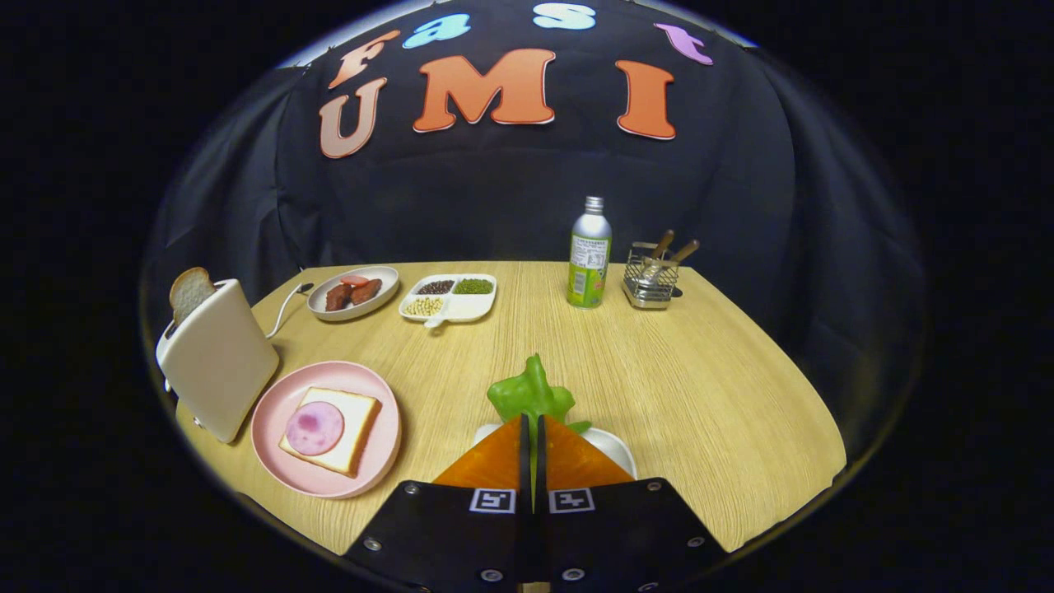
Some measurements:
Question: Do you know how wide the bottle is (cm)?
Answer: My estimate is 6.3 centimeters.

Question: Which lies at a shorter distance from the camera: the wooden table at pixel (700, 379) or the bottle?
Answer: Going with the wooden table.

Question: Checking: how far is the white tray from my camera right now (cm)?
Answer: The depth is 20.1 centimeters.

